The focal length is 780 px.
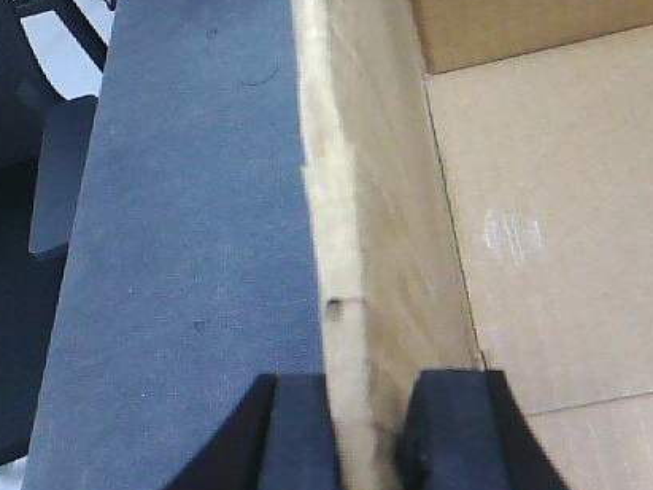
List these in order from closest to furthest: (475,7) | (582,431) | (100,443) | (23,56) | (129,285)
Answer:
(582,431) < (475,7) < (100,443) < (129,285) < (23,56)

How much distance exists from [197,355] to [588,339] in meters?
0.296

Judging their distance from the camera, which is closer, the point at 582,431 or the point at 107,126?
the point at 582,431

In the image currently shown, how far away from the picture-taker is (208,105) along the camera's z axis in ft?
2.180

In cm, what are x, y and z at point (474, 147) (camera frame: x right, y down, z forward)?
(6.2, -4.1, 32.5)

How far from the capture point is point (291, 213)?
564mm

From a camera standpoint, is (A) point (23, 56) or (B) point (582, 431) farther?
(A) point (23, 56)

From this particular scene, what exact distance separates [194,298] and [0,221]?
776mm

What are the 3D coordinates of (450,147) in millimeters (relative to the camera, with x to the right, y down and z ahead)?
(52, -41, 328)

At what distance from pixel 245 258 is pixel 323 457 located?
467 millimetres

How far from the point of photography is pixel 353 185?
0.105 m

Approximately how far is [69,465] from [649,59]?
40.4 cm

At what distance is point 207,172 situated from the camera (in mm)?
618

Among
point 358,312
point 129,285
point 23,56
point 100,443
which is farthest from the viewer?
point 23,56

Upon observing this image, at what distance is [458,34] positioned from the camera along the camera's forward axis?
322 mm

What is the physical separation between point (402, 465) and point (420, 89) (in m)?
0.237

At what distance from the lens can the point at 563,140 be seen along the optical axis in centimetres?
31.5

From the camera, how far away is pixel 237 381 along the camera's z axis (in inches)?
19.50

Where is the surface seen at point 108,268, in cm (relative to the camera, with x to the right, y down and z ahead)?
(-16.0, 1.6, 59.1)

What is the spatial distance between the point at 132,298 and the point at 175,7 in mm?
326

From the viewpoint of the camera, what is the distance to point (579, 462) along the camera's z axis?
0.264 meters

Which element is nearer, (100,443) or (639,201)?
(639,201)

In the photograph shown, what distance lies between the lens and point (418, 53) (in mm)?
323
